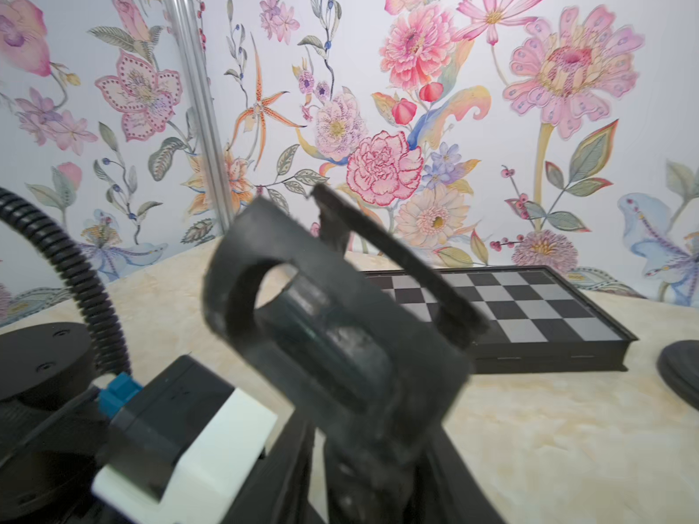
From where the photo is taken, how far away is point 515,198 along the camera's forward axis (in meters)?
0.466

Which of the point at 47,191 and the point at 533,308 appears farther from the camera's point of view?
the point at 47,191

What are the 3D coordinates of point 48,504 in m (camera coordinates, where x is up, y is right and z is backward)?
(-0.091, -0.121, -0.129)

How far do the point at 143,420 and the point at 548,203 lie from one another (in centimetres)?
53.1

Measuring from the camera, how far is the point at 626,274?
1.442 ft

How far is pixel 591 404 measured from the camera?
27.6 cm

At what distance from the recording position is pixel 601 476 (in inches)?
8.81

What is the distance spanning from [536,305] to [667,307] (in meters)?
0.218

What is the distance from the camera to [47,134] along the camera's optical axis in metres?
0.486

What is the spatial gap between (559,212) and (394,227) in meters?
0.271

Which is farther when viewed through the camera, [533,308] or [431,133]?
[431,133]

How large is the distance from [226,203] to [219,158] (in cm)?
10.0

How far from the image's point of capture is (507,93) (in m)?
0.423

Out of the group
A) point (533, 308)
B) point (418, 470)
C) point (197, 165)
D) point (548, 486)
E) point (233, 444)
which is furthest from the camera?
point (197, 165)

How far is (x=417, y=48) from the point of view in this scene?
45.4 centimetres

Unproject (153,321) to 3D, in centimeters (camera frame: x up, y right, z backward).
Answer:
(-7.7, -27.2, -42.7)

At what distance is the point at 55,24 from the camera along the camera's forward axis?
473mm

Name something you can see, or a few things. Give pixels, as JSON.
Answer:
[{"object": "black microphone clip", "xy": [335, 326]}]
